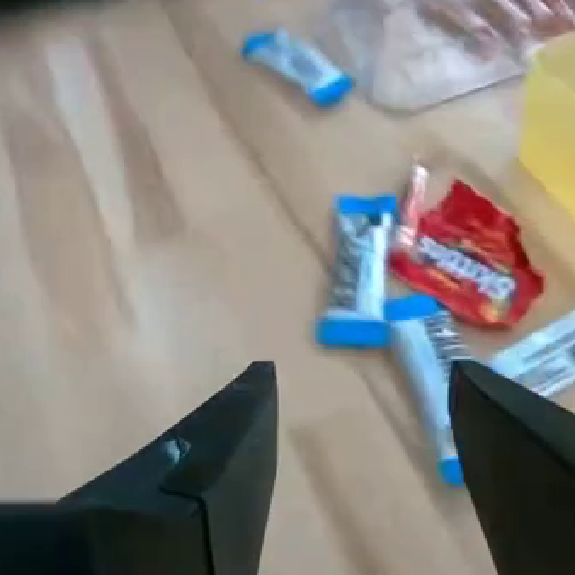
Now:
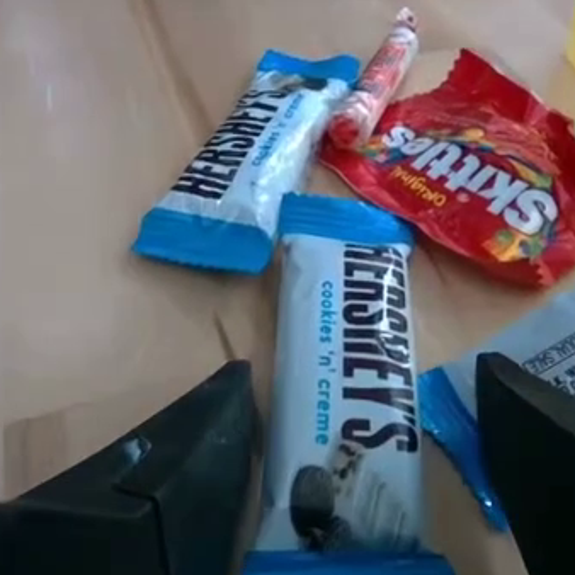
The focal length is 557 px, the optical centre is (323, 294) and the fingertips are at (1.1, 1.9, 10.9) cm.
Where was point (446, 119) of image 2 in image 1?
[451, 231]
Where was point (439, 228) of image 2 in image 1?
[457, 304]
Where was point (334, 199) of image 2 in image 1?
[407, 299]
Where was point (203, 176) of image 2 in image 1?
[342, 296]
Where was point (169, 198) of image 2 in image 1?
[330, 312]
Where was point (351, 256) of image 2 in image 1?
[427, 325]
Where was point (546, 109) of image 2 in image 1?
[505, 217]
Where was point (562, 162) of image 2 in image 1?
[515, 256]
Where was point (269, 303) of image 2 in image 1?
[391, 361]
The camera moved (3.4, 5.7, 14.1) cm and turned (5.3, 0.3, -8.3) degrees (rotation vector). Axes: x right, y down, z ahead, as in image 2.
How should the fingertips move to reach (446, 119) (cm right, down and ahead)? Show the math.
In image 1: (451, 231)
Lens distortion: small
With the camera's turn undone = (451, 231) rotated by (-5.3, -0.3, 8.3) degrees = (451, 301)
Parallax in y = 301 − 119 = 182 px
Pixels from centre = 301 − 294 = 7 px
Depth = (focal length × move down − pixels from centre × move ahead) / parallax = (557 × 5.7 − 7 × 14.1) / 182 = (3174.9 − 98.7) / 182 = 3076.2 / 182 = 16.9 cm
Right of the camera = (x − centre x) × depth / focal length = (446 − 323) × 16.9 / 557 = 3.7 cm
Down from the camera = (y − centre y) × depth / focal length = (119 − 294) × 16.9 / 557 = -5.3 cm
From the fingertips = (right, down, depth) − fingertips = (3.7, -5.3, 16.9) − (1.1, 1.9, 10.9) = (2.6, -7.2, 6.0) cm
Is that point where the fingertips would close? no
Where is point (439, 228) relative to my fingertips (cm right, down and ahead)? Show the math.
In image 1: (457, 304)
Lens distortion: small
With the camera's turn undone = (457, 304) rotated by (-5.3, -0.3, 8.3) degrees = (448, 375)
Parallax in y = 375 − 228 = 147 px
Pixels from centre = 375 − 294 = 81 px
Depth = (focal length × move down − pixels from centre × move ahead) / parallax = (557 × 5.7 − 81 × 14.1) / 147 = (3174.9 − 1142.1) / 147 = 2032.8 / 147 = 13.8 cm
Right of the camera = (x − centre x) × depth / focal length = (439 − 323) × 13.8 / 557 = 2.9 cm
Down from the camera = (y − centre y) × depth / focal length = (228 − 294) × 13.8 / 557 = -1.6 cm
From the fingertips = (right, down, depth) − fingertips = (2.9, -1.6, 13.8) − (1.1, 1.9, 10.9) = (1.8, -3.5, 2.9) cm
Is that point where the fingertips would close? no
